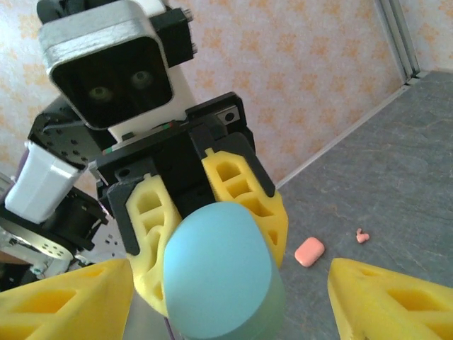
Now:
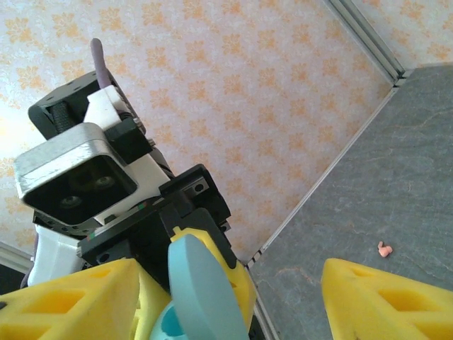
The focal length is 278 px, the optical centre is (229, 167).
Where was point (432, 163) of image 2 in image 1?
[426, 166]
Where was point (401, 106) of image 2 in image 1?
[409, 105]
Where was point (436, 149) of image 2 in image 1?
[433, 154]
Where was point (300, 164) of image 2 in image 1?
[295, 140]
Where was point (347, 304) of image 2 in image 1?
on the gripper
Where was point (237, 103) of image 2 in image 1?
[250, 62]
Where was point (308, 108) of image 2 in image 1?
[318, 85]
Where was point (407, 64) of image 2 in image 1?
[424, 65]
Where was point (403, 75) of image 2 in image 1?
[417, 75]
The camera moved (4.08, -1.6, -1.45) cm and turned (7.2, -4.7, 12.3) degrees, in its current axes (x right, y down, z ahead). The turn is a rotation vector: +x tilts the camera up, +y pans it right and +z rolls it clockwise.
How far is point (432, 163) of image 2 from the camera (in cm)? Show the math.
Same point in image 1: (426, 166)
Lens distortion: small
Corrected for the turn = (426, 166) rotated by (-7.2, 4.7, -12.3) degrees = (460, 155)
Disparity in x = 460 − 432 = 28 px
Pixels from centre = 460 − 229 = 231 px
Depth = (focal length × move right − pixels from centre × move ahead) / disparity = (278 × 4.08 − 231 × (-1.45)) / 28 = (1134.24 − (-334.95)) / 28 = 1469.19 / 28 = 52.5 cm
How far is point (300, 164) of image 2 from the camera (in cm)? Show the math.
Same point in image 1: (295, 140)
Lens distortion: small
Corrected for the turn = (295, 140) rotated by (-7.2, 4.7, -12.3) degrees = (315, 158)
Disparity in x = 315 − 300 = 15 px
Pixels from centre = 315 − 229 = 86 px
Depth = (focal length × move right − pixels from centre × move ahead) / disparity = (278 × 4.08 − 86 × (-1.45)) / 15 = (1134.24 − (-124.7)) / 15 = 1258.94 / 15 = 83.9 cm
